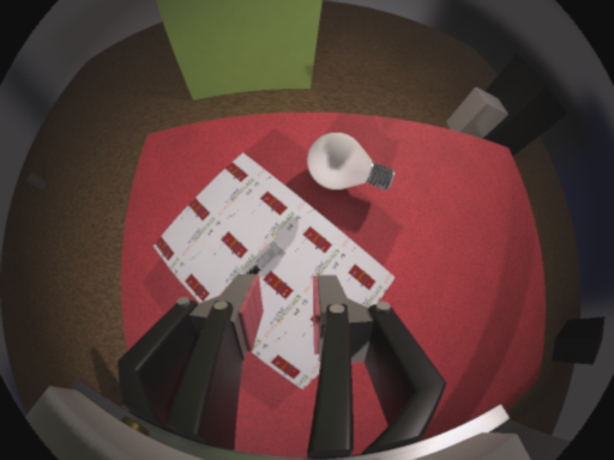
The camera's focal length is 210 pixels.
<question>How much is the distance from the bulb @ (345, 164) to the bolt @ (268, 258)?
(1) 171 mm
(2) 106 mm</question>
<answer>2</answer>
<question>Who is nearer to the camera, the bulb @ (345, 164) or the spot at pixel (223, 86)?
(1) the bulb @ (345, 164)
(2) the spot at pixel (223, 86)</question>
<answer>1</answer>
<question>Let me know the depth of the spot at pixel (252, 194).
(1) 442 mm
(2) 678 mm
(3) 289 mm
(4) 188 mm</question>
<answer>4</answer>
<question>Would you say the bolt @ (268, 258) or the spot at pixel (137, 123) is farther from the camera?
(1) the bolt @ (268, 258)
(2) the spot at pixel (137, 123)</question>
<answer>2</answer>
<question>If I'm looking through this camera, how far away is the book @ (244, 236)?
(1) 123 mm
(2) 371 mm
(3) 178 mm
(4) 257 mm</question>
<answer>3</answer>
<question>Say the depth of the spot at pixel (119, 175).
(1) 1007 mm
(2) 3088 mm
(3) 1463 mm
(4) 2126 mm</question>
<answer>1</answer>
